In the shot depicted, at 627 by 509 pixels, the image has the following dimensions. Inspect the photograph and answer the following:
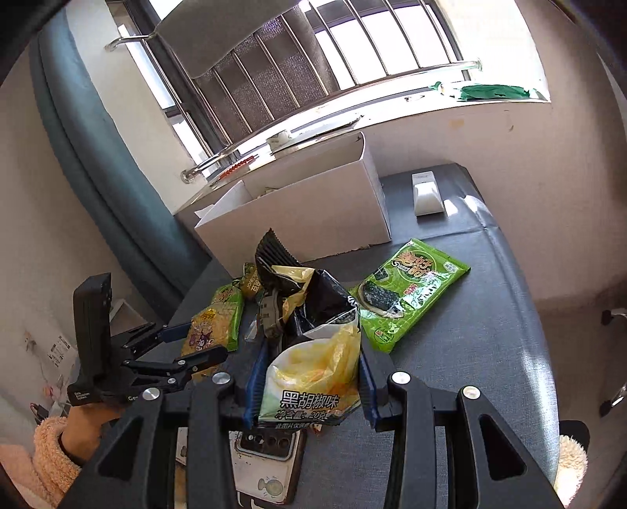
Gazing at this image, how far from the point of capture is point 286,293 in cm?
11.2

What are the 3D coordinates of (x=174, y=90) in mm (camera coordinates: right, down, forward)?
(-658, -883, 792)

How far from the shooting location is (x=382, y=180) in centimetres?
47.5

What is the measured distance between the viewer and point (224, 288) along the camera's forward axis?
385 mm

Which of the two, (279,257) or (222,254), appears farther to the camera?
(222,254)

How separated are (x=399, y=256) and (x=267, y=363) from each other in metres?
0.199

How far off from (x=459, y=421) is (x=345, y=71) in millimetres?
1000

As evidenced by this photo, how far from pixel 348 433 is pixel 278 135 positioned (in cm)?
85.9

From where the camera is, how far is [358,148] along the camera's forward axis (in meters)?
0.404

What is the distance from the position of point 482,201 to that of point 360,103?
31.64 inches

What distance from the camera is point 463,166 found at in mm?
408

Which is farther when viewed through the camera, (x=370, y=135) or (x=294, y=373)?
(x=370, y=135)

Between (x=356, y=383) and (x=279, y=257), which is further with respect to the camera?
(x=279, y=257)

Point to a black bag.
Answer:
(313, 352)

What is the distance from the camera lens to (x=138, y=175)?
1.994 feet

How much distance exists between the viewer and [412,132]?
403 mm

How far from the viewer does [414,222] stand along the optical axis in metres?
0.319

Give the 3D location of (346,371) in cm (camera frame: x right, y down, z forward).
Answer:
(1.4, 3.9, 8.7)
